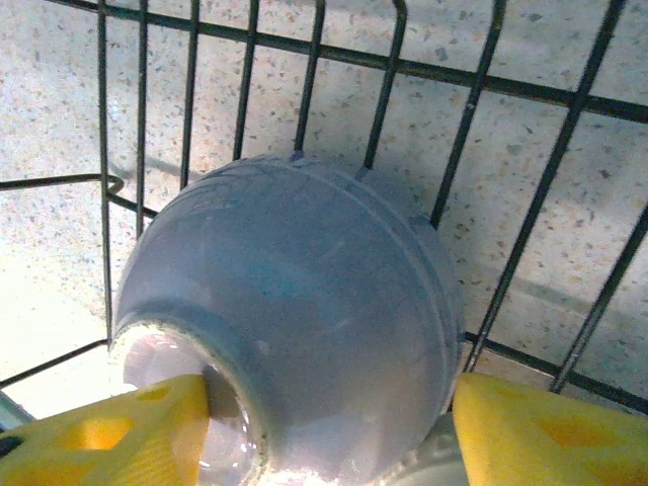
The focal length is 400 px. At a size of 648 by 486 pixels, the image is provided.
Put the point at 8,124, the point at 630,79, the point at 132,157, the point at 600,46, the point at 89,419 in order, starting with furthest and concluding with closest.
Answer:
the point at 8,124 > the point at 132,157 > the point at 630,79 > the point at 600,46 > the point at 89,419

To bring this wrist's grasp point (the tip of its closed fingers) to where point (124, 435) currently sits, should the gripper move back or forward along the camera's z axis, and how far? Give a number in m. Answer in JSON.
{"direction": "back", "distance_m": 0.022}

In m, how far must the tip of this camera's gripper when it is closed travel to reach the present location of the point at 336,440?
0.011

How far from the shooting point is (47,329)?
0.294 m

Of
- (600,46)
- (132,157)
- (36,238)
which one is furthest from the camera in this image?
(36,238)

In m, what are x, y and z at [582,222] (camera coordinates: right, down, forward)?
(0.084, -0.008, 0.128)

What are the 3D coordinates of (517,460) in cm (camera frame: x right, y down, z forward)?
(3.1, 3.5, 6.4)

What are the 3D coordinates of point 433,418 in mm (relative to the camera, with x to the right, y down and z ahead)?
(32, 50, 116)

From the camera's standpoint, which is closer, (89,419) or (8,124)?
(89,419)

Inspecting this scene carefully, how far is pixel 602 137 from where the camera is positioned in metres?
0.120

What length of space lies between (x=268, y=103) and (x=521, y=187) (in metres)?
0.104

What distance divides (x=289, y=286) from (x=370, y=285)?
20 mm

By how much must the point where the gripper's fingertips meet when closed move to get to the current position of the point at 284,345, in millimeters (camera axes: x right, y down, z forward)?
(-10, -13, -7)

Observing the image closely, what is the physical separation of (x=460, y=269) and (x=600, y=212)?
4.8 cm

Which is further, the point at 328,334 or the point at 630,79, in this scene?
the point at 630,79

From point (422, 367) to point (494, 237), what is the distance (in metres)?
0.062

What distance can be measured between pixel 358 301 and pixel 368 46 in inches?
3.87

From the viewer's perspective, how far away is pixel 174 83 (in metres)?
0.184

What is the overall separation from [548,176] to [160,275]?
10.5 cm

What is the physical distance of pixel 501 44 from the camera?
124mm

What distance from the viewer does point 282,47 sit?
15.1cm

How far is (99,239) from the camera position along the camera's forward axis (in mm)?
238

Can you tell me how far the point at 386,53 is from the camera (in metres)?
0.140

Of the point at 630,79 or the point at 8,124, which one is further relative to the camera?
the point at 8,124

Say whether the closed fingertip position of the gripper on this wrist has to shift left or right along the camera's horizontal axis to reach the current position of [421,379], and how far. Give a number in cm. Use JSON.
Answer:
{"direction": "right", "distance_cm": 2.4}

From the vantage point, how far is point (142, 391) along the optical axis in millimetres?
81

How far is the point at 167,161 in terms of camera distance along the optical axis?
19.8 centimetres
